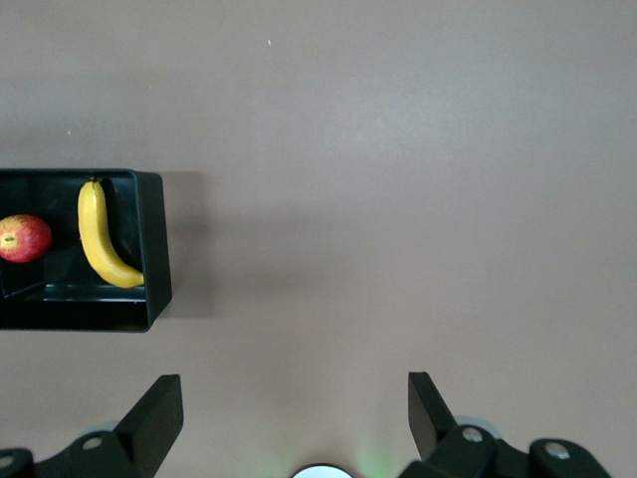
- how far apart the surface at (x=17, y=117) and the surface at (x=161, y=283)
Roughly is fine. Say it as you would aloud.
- three hundred fifty-eight millimetres
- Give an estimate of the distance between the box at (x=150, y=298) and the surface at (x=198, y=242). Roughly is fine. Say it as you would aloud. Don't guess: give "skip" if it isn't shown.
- one hundred twenty-one millimetres
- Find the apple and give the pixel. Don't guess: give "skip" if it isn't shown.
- (x=21, y=239)
